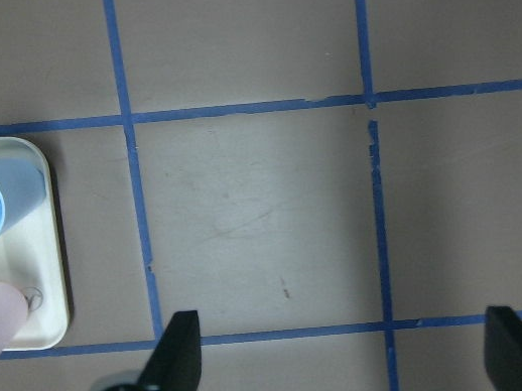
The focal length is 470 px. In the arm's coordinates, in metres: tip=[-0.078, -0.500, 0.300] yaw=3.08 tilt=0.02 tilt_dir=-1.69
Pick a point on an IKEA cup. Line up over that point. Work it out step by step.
IKEA cup: pixel (10, 183)
Spot straight below the gripper: (317, 178)
Gap right in the image ≈ -0.269 m
Gap up in the image ≈ 0.010 m
Image right, in the arm's axes = (cos(yaw), sin(yaw)) = (cos(3.08), sin(3.08)) = (-0.998, 0.062)
Image up, in the arm's axes = (-sin(yaw), cos(yaw)) = (-0.062, -0.998)
Move = gap right · image right + gap up · image up = -0.269 · (-0.998, 0.062) + 0.010 · (-0.062, -0.998) = (0.268, -0.027) m
New position = tip + move = (-0.078, -0.500) + (0.268, -0.027) = (0.190, -0.527) m
Length of the move = √(0.268² + (-0.027)²) = 0.269 m
Already lined up (within 0.02 m)? 0.269 ≥ 0.02, so no
